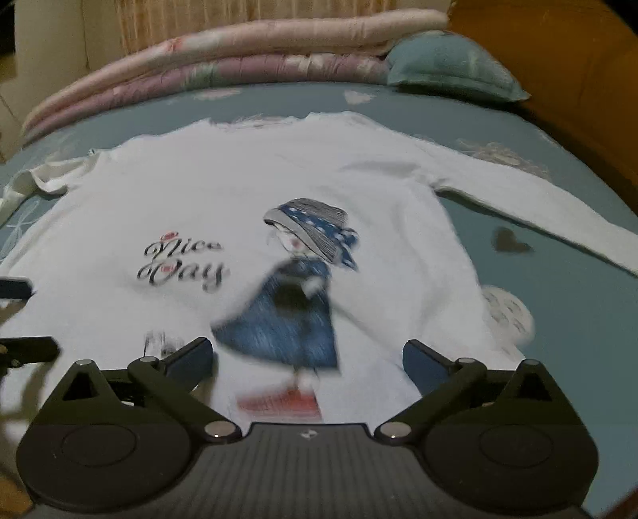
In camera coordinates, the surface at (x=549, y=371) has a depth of 5.0 inches.
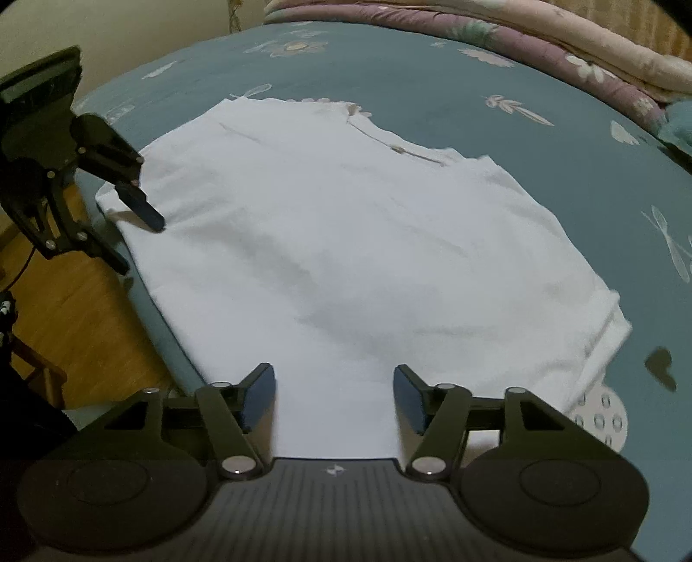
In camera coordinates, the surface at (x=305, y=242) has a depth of 8.9 inches.
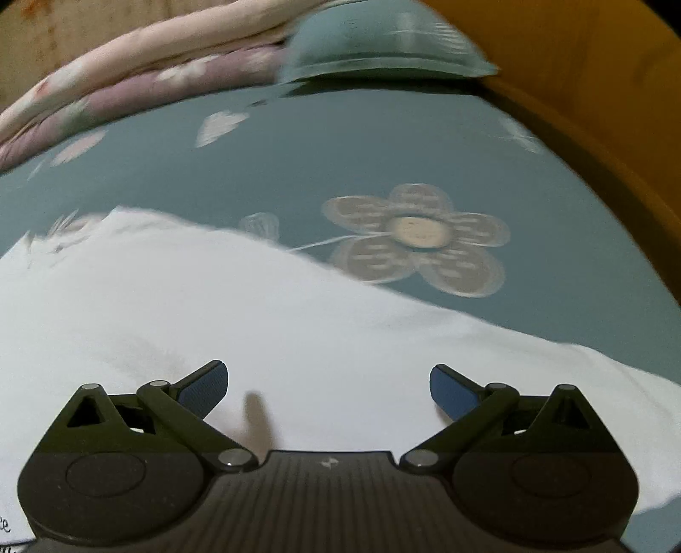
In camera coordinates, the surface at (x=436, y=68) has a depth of 19.4 inches.
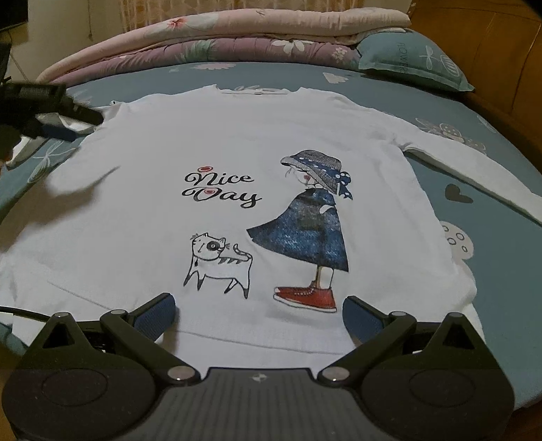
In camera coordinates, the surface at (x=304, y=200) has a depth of 8.5 inches.
